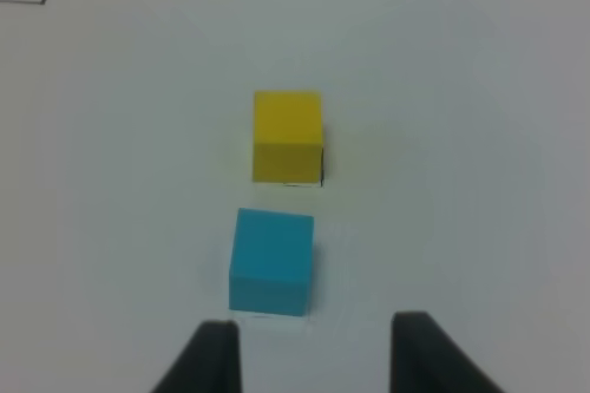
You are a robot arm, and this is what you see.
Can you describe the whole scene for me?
A yellow block and a blue block sit close together on a plain, pale surface, with the yellow one farther from the gripper. Two dark, blurry gripper fingers reach in from the bottom edge of the photo. A small bit of something dark shows at the top left corner.
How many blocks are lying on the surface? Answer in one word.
Two
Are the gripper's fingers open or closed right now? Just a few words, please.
Open, with a gap between
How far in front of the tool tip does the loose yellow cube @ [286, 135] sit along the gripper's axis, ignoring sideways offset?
approx. 11.4 inches
